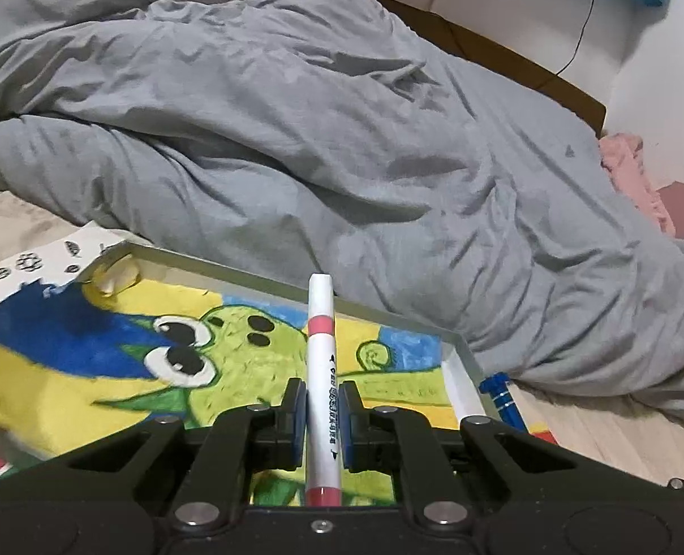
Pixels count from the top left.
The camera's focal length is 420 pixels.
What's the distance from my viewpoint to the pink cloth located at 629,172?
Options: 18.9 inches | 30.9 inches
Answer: 30.9 inches
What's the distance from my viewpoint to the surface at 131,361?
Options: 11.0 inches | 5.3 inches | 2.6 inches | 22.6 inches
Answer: 11.0 inches
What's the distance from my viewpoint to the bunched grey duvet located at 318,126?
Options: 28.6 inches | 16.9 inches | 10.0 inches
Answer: 16.9 inches
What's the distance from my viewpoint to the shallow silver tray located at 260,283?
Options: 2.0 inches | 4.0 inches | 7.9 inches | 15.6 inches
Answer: 15.6 inches
